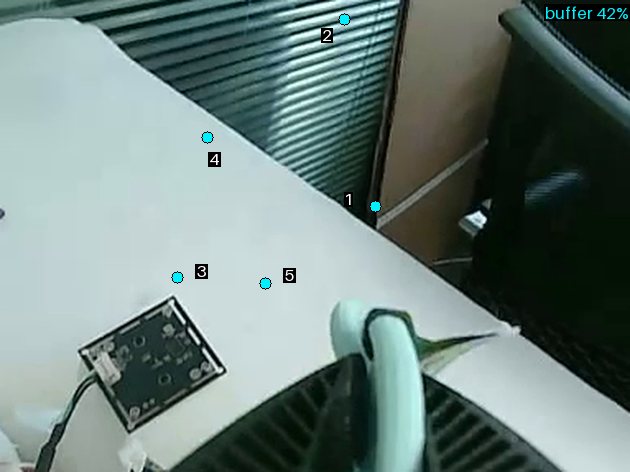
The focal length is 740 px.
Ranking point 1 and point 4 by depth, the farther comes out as point 1.
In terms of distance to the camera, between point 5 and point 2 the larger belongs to point 2.
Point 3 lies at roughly 56.2 cm from the camera.
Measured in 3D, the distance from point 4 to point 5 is 18.5 cm.
